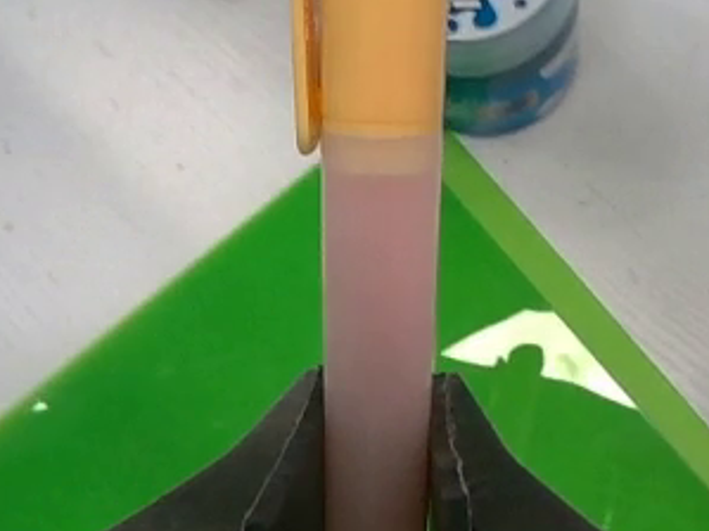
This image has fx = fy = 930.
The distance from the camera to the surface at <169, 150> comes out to 14 inches.
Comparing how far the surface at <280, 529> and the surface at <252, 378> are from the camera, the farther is the surface at <252, 378>.
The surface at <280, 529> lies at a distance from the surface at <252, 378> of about 10 inches.
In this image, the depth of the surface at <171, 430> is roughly 13 inches.
